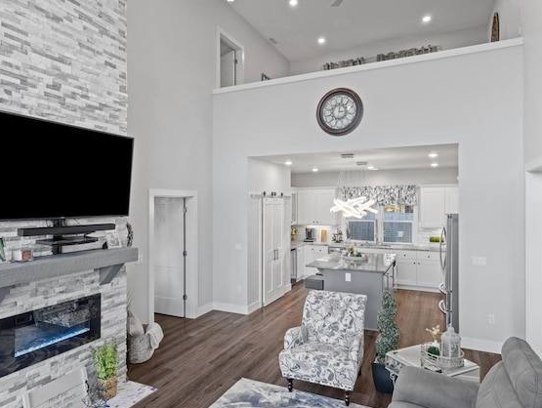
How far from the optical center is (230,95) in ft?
20.6

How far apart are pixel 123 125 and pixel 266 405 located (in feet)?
10.3

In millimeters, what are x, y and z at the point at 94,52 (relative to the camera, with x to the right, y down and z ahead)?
(-1731, -1488, 3574)

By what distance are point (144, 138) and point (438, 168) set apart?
6.52m

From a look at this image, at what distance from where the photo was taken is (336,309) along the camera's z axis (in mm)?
3878

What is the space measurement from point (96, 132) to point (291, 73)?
728cm

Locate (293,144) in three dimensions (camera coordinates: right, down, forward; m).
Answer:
(0.36, -0.94, 5.76)

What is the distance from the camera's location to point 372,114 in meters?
5.19

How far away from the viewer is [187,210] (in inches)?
233

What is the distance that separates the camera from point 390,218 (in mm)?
8816

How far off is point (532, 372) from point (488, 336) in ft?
10.3

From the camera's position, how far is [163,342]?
4870 mm

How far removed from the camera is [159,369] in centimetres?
409

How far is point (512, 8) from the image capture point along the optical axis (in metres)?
5.50

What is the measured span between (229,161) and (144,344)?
3.19 m

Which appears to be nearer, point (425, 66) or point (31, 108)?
point (31, 108)

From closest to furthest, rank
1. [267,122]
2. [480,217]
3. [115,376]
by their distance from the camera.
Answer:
[115,376]
[480,217]
[267,122]

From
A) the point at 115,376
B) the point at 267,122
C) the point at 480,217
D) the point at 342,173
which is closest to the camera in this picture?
the point at 115,376

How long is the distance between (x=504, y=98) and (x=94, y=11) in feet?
15.5

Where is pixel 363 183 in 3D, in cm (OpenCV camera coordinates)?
(233, -50, 908)

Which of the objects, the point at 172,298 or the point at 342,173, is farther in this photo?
the point at 342,173

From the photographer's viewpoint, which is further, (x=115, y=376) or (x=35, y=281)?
(x=115, y=376)

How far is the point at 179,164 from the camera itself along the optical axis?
18.2ft
